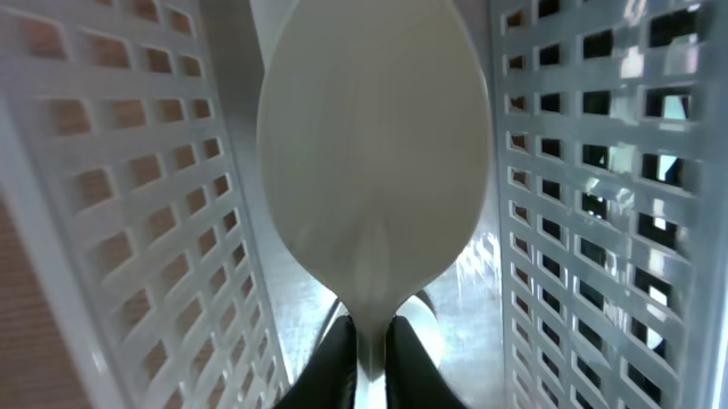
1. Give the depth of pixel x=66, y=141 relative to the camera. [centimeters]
6.7 cm, roughly.
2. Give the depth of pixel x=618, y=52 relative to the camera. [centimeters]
8.3 cm, roughly.
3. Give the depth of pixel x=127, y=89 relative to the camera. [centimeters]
8.7 cm, roughly.
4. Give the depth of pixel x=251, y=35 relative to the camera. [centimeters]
13.4 cm, roughly.
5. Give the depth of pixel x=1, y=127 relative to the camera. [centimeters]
5.8 cm, roughly.
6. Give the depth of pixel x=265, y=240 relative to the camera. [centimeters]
15.4 cm, roughly.
